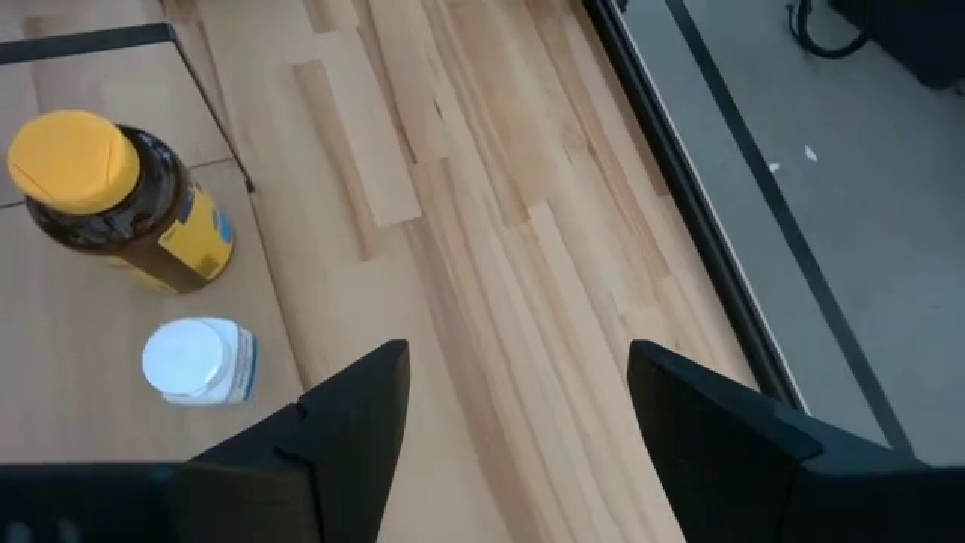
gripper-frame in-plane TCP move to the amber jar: left 18.5 cm and up 0.9 cm
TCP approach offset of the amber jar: 13.4 cm
